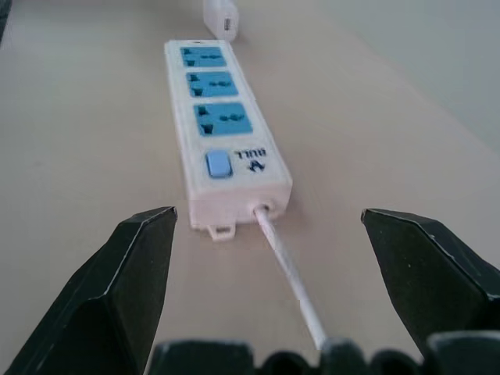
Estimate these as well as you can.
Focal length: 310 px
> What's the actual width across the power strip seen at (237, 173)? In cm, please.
Roughly 5.6 centimeters.
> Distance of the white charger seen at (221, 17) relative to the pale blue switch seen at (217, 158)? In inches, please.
That's roughly 8.8 inches.
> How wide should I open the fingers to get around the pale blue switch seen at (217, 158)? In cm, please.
1.2 centimeters or so.
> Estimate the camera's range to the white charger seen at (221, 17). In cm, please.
Somewhere near 32.1 centimeters.
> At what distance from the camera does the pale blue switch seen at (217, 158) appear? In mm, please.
It's roughly 169 millimeters from the lens.
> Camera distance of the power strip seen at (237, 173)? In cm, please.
I'd estimate 16.6 centimeters.
